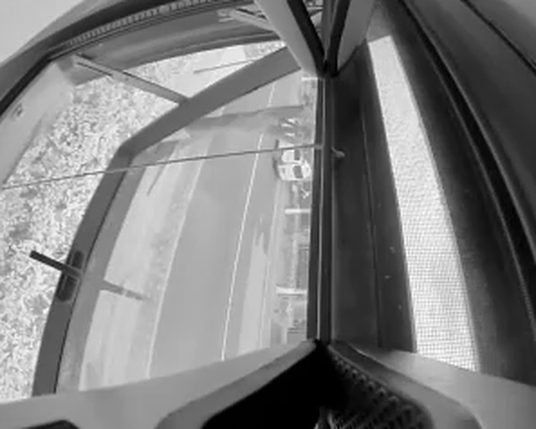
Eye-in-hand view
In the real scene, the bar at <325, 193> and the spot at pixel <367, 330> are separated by 70mm, point to point.
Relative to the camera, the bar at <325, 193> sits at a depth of 138mm.
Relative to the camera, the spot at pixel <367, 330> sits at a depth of 107mm.
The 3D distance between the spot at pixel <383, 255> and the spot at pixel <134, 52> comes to 615mm.
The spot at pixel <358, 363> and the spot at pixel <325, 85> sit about 175mm from each other.
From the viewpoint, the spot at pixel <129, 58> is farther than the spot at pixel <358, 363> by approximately 432mm.
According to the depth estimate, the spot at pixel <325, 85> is 181mm from the camera.
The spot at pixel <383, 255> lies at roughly 117mm from the camera.
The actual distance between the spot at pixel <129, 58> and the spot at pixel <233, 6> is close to 267mm.
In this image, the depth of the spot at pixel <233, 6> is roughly 388mm.
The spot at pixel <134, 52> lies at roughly 499mm from the camera.
